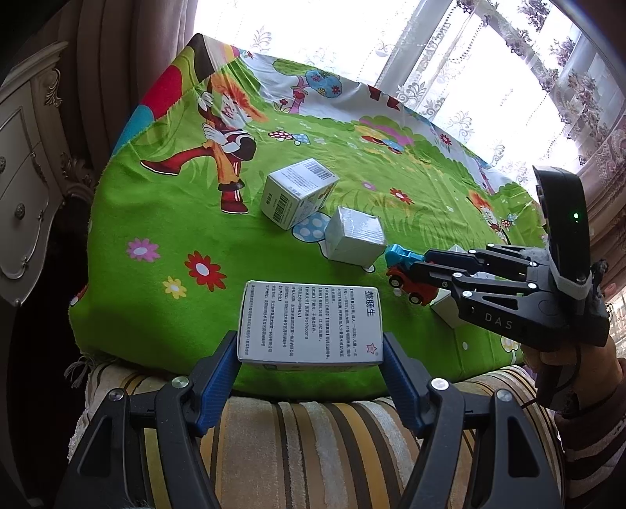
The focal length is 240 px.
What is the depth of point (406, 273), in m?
0.207
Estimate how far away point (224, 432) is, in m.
0.103
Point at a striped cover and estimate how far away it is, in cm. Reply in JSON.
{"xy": [313, 439], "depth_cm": 11.1}
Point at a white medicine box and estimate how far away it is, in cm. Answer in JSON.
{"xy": [311, 325], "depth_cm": 10.7}
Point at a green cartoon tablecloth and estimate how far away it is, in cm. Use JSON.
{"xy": [157, 204], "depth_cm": 15.6}
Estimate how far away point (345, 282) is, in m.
0.215
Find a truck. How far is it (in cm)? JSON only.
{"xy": [409, 284], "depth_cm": 20.9}
